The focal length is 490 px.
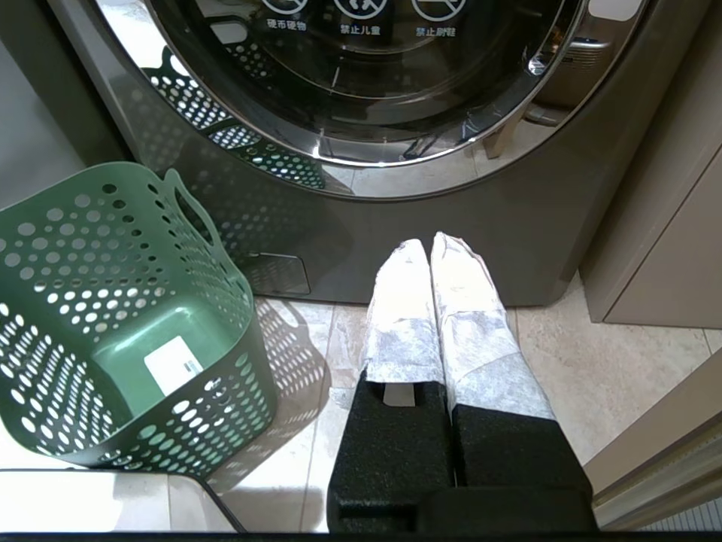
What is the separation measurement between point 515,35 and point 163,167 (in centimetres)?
48.2

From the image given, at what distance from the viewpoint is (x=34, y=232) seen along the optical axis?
27.29 inches

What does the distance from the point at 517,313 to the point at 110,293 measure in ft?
2.274

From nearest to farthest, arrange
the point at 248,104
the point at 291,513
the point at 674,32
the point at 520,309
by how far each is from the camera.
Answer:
the point at 674,32
the point at 248,104
the point at 291,513
the point at 520,309

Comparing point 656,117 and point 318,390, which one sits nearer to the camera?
point 656,117

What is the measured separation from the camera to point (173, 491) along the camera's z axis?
50.3 centimetres

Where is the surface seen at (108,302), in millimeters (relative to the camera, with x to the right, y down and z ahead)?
(-413, 52, 827)

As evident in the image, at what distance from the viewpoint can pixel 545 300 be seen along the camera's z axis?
2.748 feet

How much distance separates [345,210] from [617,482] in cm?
46.4

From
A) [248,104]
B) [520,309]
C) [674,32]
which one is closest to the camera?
[674,32]

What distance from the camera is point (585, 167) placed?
1.936ft

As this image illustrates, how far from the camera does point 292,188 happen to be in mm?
665

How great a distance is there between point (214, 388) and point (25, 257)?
365 mm

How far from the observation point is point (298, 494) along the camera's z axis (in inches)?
28.09

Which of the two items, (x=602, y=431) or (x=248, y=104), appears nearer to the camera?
(x=248, y=104)

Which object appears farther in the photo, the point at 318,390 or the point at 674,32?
the point at 318,390

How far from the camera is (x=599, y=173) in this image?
599 mm

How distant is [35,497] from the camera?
495 millimetres

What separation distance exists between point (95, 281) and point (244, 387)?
353 millimetres

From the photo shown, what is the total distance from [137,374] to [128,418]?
0.260 feet

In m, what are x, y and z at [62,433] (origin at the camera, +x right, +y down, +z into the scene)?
(-0.349, 0.190, 0.591)

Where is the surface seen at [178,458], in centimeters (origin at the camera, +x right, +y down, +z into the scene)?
(-22.2, 22.9, 61.1)

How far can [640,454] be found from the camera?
0.442 metres
